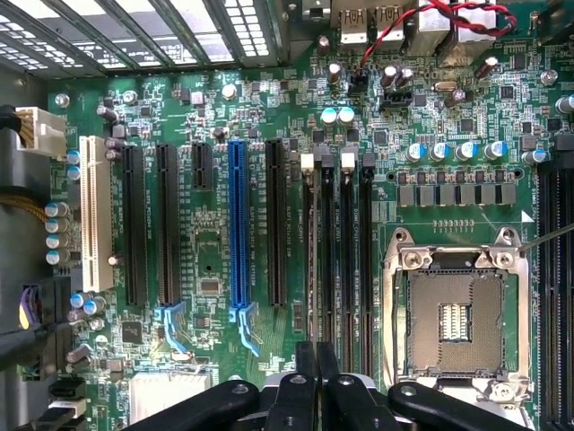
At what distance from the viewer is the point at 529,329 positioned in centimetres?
18.8

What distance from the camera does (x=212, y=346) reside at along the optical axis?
20.3cm

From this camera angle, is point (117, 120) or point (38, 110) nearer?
point (38, 110)

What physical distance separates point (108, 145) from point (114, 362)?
0.416 ft

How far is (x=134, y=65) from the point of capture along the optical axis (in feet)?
0.641

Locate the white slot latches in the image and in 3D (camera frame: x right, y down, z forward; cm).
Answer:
(308,161), at (1.2, -3.0, 17.9)

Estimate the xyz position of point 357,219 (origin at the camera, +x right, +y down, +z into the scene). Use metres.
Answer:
(0.039, 0.000, 0.193)

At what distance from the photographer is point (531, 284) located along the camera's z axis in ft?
0.615

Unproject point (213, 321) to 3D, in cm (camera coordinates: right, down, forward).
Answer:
(-4.2, 5.9, 20.3)

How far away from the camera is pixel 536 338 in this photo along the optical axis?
0.188 meters

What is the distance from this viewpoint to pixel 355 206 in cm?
19.3

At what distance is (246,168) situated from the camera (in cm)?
19.6

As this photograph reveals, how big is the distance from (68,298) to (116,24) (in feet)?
0.496

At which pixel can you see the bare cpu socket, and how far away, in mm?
[456, 314], 190 mm

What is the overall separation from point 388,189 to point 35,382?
230 mm

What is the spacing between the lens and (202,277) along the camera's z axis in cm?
20.3

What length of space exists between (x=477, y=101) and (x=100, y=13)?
0.613ft
